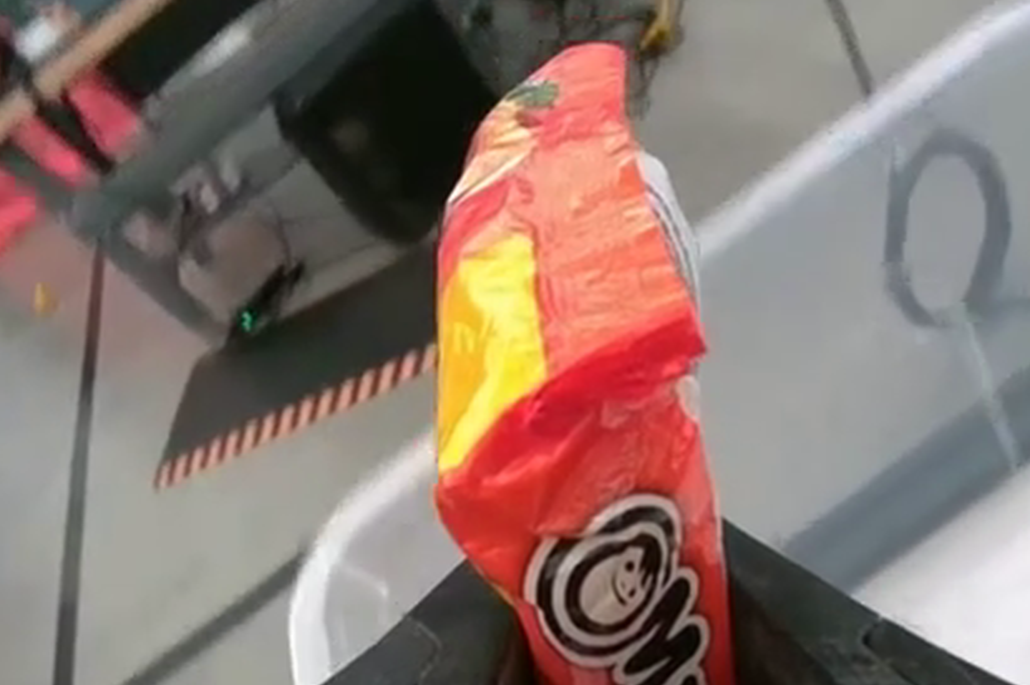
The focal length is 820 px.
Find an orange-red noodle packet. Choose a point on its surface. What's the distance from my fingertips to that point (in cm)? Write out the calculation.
Where the fingertips would meet: at (621, 564), depth ≈ 11.0 cm
Orange-red noodle packet: at (577, 389), depth ≈ 6.4 cm
Forward = object depth - fingertip depth = 6.4 - 11.0 = -4.6 cm
Right of the fingertips ≈ -0.8 cm
Down from the fingertips ≈ -2.2 cm
Straight-line distance = sqrt(forward^2 + right^2 + down^2) = sqrt((-4.6)^2 + (-0.8)^2 + (-2.2)^2) = 5.2 cm
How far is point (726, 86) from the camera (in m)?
1.93
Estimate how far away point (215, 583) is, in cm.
183.3
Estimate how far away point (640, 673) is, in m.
0.08
